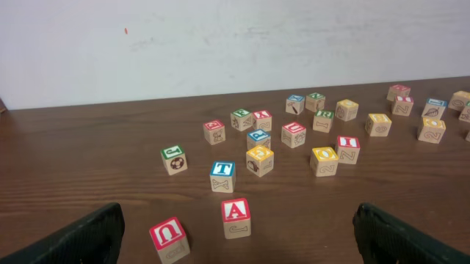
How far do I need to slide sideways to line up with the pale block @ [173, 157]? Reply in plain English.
The left-right offset of the pale block @ [173, 157] with respect to the end effector is 0.092 metres left.
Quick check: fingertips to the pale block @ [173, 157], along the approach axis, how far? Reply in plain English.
For the fingertips to be even with the pale block @ [173, 157], the arm must advance 0.227 metres.
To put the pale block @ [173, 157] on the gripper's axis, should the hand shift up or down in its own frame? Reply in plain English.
In the end effector's frame, the vertical direction toward the pale block @ [173, 157] is down.
